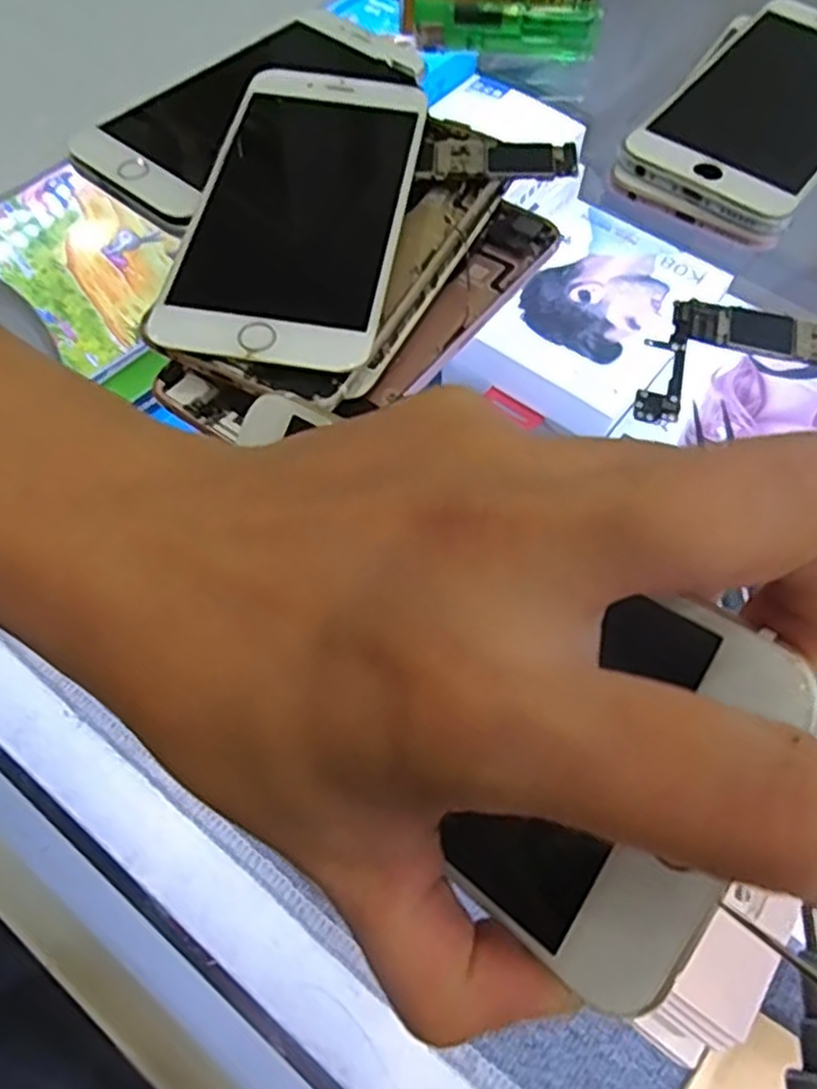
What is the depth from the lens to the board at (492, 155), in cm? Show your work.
Edge pixels: (420, 148), (576, 175)
True size across the view ≈ 5.5 cm
Size in pixels = √((576 − 420)² + (175 − 148)²) = 158 px
Focal length ≈ 760 px
Depth = focal length × true size ÷ size in pixels = 760 × 5.5 ÷ 158 = 26.5 cm
